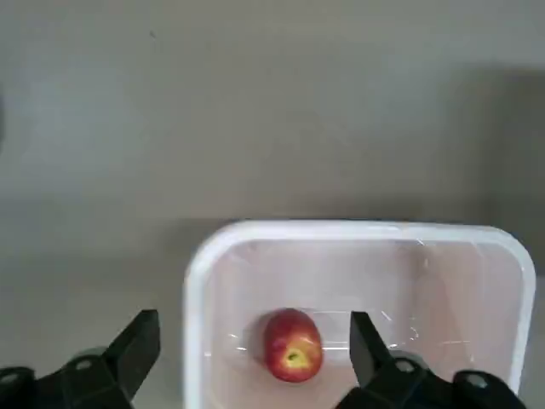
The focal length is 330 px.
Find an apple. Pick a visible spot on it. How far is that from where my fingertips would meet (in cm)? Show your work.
Where the fingertips would meet: at (256, 316), depth ≈ 15.6 cm
Apple: at (292, 341), depth ≈ 37.6 cm
Forward = object depth − fingertip depth = 37.6 − 15.6 = 22.0 cm
Right of the fingertips ≈ 2.9 cm
Down from the fingertips ≈ 10.0 cm
Straight-line distance = √(forward² + right² + down²) = √(22.0² + 2.9² + 10.0²) = 24.3 cm
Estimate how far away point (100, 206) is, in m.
0.40
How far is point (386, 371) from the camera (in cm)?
9.5
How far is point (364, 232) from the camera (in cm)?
28.5
